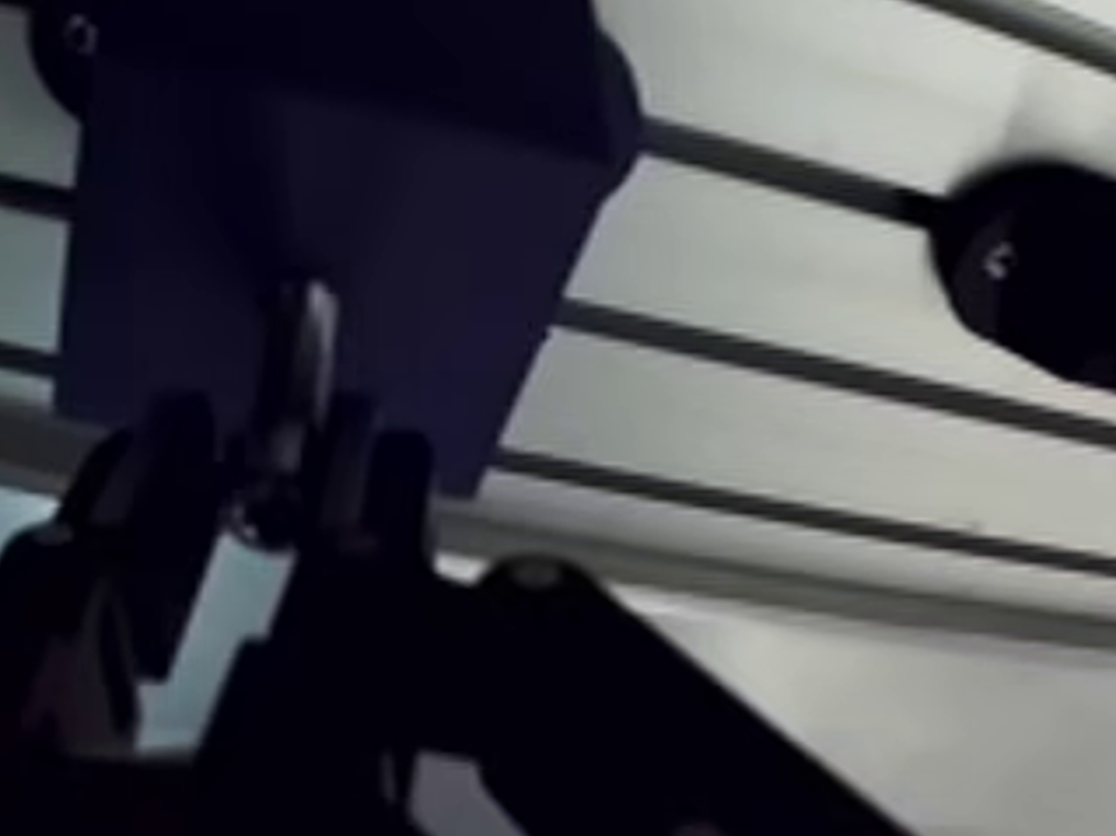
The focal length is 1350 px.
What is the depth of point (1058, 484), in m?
0.342
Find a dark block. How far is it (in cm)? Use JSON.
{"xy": [358, 99], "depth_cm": 18.2}
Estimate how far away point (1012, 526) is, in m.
0.352
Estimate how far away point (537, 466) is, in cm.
33.8
